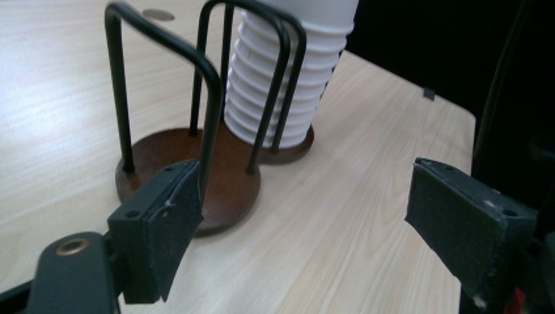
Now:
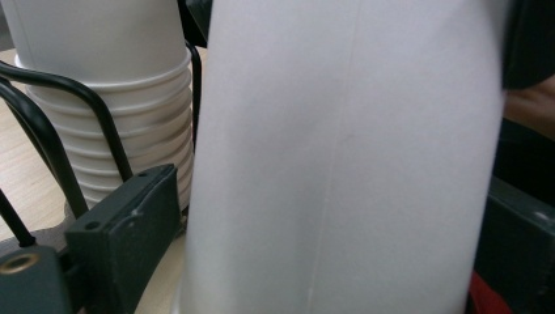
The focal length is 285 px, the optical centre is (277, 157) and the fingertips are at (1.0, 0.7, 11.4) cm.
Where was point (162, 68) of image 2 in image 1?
[336, 24]
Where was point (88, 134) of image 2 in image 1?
[267, 55]
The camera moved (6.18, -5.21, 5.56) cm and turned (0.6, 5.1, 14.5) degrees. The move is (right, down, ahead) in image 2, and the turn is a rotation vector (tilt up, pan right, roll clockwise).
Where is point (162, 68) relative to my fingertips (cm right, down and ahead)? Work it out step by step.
Same point in image 1: (336, 24)
Lens distortion: small
Corrected for the turn = (336, 24) rotated by (-0.6, -5.1, -14.5) degrees = (276, 22)
Shift in x = 276 − 162 = 114 px
Pixels from centre = 276 − 277 = -1 px
Depth = (focal length × move right − pixels from centre × move ahead) ÷ shift = (285 × 6.18 − (-1) × 5.56) ÷ 114 = (1761.3 − (-5.56)) ÷ 114 = 1766.86 ÷ 114 = 15.5 cm
Right of the camera = (x − centre x) × depth ÷ focal length = (162 − 277) × 15.5 ÷ 285 = -6.3 cm
Down from the camera = (y − centre y) × depth ÷ focal length = (68 − 157) × 15.5 ÷ 285 = -4.8 cm
Offset = (right, down, depth) − fingertips = (-6.3, -4.8, 15.5) − (1.0, 0.7, 11.4) = (-7.3, -5.5, 4.1) cm
Is that point where the fingertips would close? no
